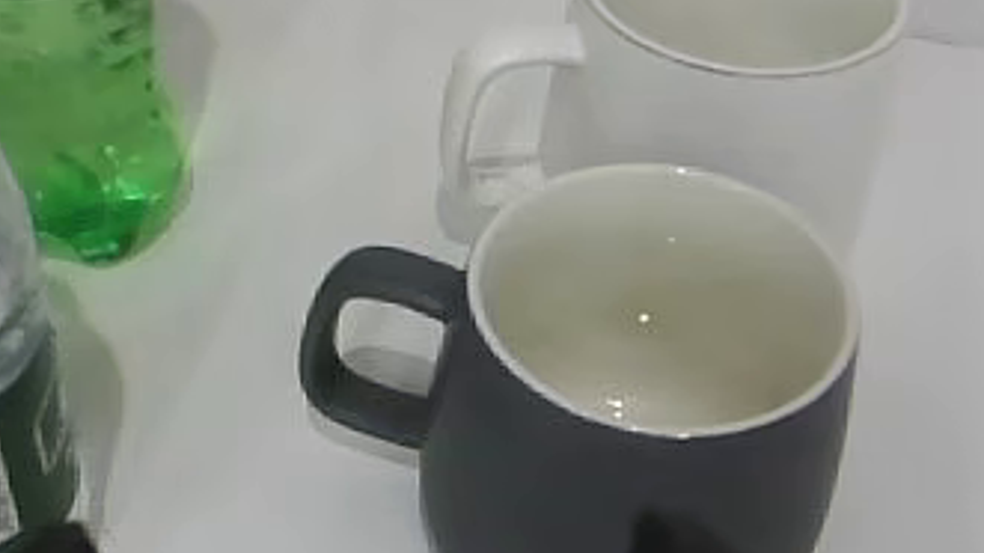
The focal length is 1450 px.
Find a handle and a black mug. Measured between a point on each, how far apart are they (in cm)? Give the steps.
Handle: at (376, 275), depth ≈ 31.1 cm
Black mug: at (649, 352), depth ≈ 32.7 cm
Offset in the image plane ≈ 6.3 cm
Depth offset = 32.7 - 31.1 = 1.6 cm
Distance = √(offset in the image plane² + depth offset²) = √(6.3² + 1.6²) = 6.5 cm
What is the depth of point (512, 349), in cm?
30.3
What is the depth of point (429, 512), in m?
0.33
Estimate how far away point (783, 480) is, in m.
0.28
